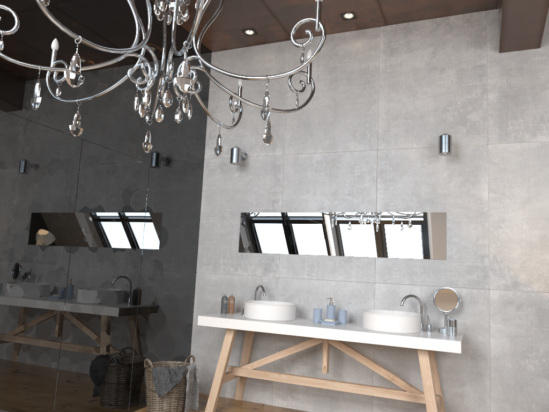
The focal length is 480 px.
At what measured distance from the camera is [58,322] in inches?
122

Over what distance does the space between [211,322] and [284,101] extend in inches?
83.9

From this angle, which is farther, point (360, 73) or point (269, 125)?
point (360, 73)

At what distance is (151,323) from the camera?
157 inches

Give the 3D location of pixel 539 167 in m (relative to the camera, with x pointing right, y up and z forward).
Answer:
(2.00, 0.29, 3.59)

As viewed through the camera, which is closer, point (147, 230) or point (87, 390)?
point (87, 390)

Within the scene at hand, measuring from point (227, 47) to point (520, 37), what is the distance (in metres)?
2.65

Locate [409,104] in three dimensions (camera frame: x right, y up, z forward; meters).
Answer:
(1.15, 0.86, 4.04)

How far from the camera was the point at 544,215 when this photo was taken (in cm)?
353

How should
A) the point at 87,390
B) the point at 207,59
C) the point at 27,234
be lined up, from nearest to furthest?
the point at 27,234 → the point at 87,390 → the point at 207,59

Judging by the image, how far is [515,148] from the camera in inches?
145

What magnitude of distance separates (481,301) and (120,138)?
9.91ft

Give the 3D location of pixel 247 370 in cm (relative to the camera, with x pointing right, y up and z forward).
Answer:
(-22, -138, 397)

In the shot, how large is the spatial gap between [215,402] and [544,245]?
278cm

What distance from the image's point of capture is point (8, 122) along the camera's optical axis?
2.78m

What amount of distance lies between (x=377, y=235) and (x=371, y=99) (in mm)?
1199

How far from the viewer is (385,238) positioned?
3.95 m

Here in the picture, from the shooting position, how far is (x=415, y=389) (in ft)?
11.3

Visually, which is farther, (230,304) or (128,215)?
(230,304)

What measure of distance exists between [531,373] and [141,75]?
3736mm

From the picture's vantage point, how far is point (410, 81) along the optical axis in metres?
4.06

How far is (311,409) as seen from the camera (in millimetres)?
3999

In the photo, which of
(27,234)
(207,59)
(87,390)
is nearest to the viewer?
(27,234)
